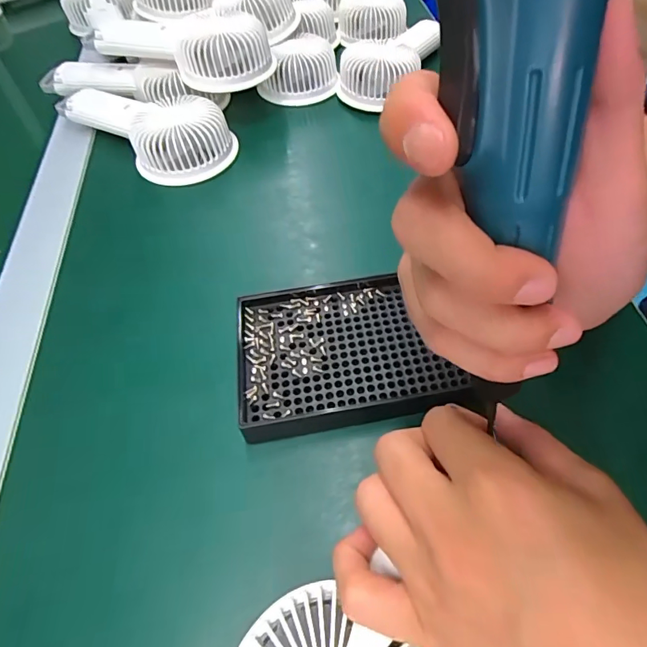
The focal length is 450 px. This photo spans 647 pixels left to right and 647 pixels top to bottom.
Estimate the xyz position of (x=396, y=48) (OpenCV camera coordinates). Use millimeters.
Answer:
(73, -278, 429)

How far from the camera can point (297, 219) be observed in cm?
36.4

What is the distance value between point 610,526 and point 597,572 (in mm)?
22

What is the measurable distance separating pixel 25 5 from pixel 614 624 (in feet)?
2.915

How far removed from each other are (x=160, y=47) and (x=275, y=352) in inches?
12.84

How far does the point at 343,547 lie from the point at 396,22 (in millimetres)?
531

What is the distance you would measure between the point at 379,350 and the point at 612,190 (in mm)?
168

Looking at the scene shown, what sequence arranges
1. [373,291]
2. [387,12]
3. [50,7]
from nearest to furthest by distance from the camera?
[373,291] → [387,12] → [50,7]

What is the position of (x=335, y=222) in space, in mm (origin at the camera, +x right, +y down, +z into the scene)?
(10, -82, 358)

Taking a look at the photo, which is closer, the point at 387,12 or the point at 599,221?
the point at 599,221

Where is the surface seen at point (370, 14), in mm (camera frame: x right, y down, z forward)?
(54, -355, 487)

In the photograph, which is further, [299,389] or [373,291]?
[373,291]

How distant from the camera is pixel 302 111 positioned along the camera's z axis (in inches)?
17.79

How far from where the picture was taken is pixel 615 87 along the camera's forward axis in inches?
4.47

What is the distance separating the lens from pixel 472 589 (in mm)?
152

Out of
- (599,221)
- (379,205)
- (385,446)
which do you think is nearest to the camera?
(599,221)

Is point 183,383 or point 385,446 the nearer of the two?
point 385,446

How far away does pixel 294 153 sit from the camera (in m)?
0.410

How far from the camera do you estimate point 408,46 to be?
1.423 ft

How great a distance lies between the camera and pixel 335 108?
451 millimetres

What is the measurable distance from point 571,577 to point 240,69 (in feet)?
1.405

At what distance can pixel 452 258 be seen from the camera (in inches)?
4.96

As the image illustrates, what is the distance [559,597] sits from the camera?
14.2 centimetres
